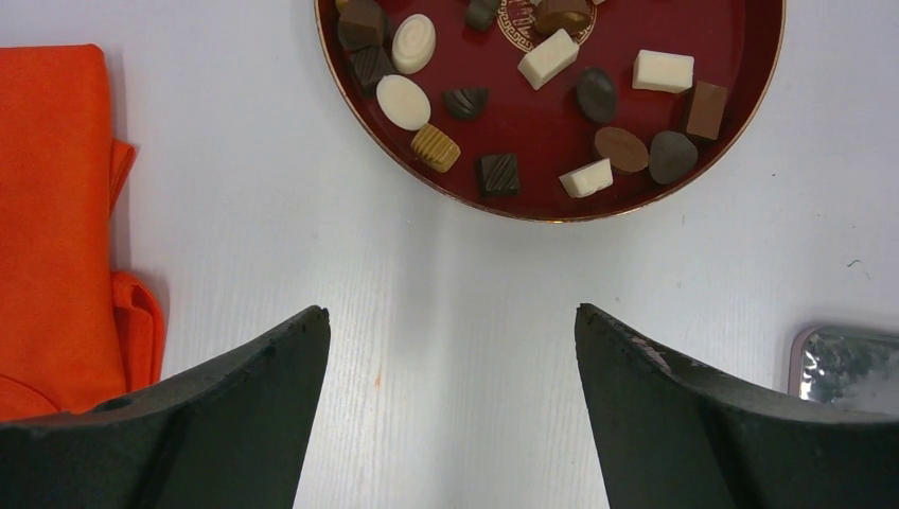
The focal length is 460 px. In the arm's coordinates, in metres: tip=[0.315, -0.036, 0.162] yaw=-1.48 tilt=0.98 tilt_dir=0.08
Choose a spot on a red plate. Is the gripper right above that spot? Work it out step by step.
Red plate: pixel (532, 124)
Spot straight below the gripper: (449, 306)
Error right in the image ≈ 0.056 m
Error up in the image ≈ 0.119 m
Image right, in the arm's axes = (cos(yaw), sin(yaw)) = (cos(-1.48), sin(-1.48)) = (0.091, -0.996)
Image up, in the arm's axes = (-sin(yaw), cos(yaw)) = (0.996, 0.091)
Move = error right × image right + error up × image up = 0.056 × (0.091, -0.996) + 0.119 × (0.996, 0.091) = (0.124, -0.045) m
New position = tip + move = (0.315, -0.036) + (0.124, -0.045) = (0.439, -0.081) m
Distance to move = √(0.124² + (-0.045)²) = 0.132 m
Lined up (within 0.02 m)? 0.132 ≥ 0.02, so no
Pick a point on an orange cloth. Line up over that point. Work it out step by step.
Orange cloth: pixel (80, 312)
Spot straight below the gripper: (449, 306)
Error right in the image ≈ -0.221 m
Error up in the image ≈ -0.002 m
Image right, in the arm's axes = (cos(yaw), sin(yaw)) = (cos(-1.48), sin(-1.48)) = (0.091, -0.996)
Image up, in the arm's axes = (-sin(yaw), cos(yaw)) = (0.996, 0.091)
Move = error right × image right + error up × image up = -0.221 × (0.091, -0.996) + (-0.002) × (0.996, 0.091) = (-0.022, 0.220) m
New position = tip + move = (0.315, -0.036) + (-0.022, 0.220) = (0.293, 0.184) m
Distance to move = √((-0.022)² + 0.220²) = 0.221 m
Lined up already (within 0.02 m)? 0.221 ≥ 0.02, so no
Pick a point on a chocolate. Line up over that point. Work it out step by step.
Chocolate: pixel (672, 151)
Spot straight below the gripper: (449, 306)
Error right in the image ≈ 0.142 m
Error up in the image ≈ 0.096 m
Image right, in the arm's axes = (cos(yaw), sin(yaw)) = (cos(-1.48), sin(-1.48)) = (0.091, -0.996)
Image up, in the arm's axes = (-sin(yaw), cos(yaw)) = (0.996, 0.091)
Move = error right × image right + error up × image up = 0.142 × (0.091, -0.996) + 0.096 × (0.996, 0.091) = (0.109, -0.133) m
New position = tip + move = (0.315, -0.036) + (0.109, -0.133) = (0.424, -0.169) m
Distance to move = √(0.109² + (-0.133)²) = 0.172 m
Lined up already (within 0.02 m)? 0.172 ≥ 0.02, so no
